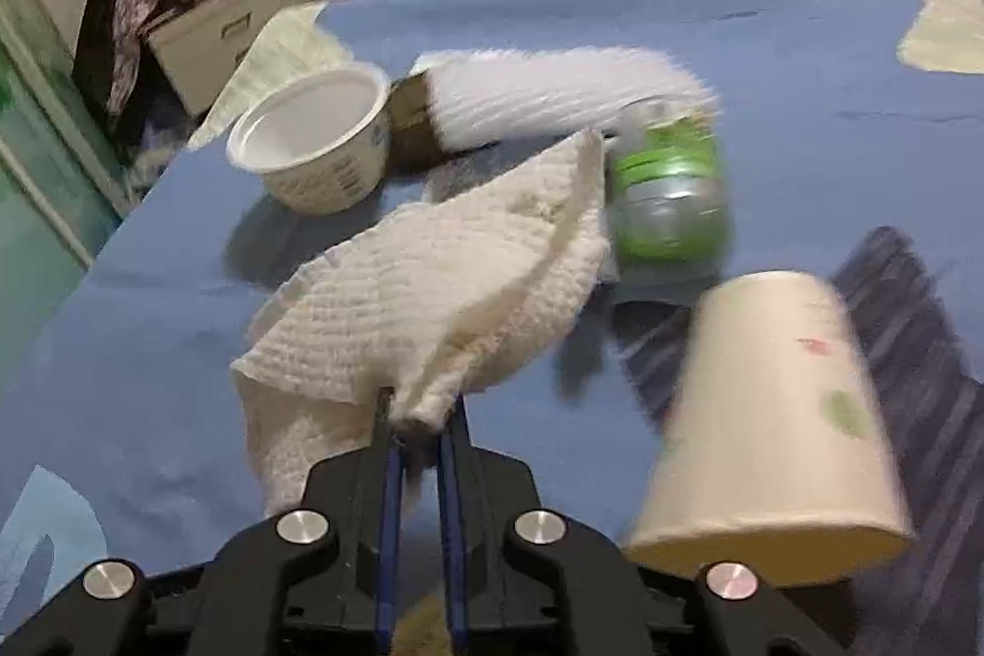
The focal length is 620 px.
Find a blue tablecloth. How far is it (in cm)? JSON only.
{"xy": [822, 81], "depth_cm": 28.8}
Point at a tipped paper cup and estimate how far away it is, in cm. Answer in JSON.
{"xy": [763, 421], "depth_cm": 13.7}
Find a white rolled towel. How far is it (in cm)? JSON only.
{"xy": [550, 92], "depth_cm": 29.4}
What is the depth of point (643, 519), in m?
0.15
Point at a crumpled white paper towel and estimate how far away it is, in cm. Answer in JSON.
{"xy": [450, 283], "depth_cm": 12.7}
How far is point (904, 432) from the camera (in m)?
0.16
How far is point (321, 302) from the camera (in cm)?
13.2
